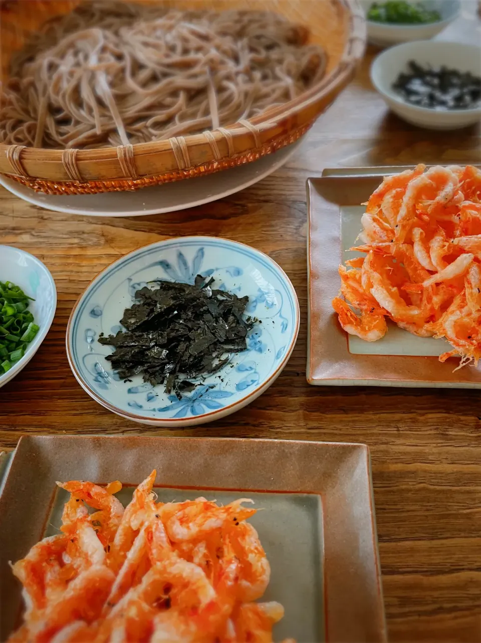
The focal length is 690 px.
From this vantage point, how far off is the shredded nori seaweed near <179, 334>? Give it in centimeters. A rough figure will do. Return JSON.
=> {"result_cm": 36}
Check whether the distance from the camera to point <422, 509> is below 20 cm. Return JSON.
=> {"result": false}
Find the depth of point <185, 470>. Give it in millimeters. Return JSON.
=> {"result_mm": 309}
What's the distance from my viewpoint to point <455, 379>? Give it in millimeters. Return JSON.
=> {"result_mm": 332}
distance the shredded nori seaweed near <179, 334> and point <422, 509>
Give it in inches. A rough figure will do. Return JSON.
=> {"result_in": 6}
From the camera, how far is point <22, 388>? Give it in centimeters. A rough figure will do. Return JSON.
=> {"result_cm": 37}
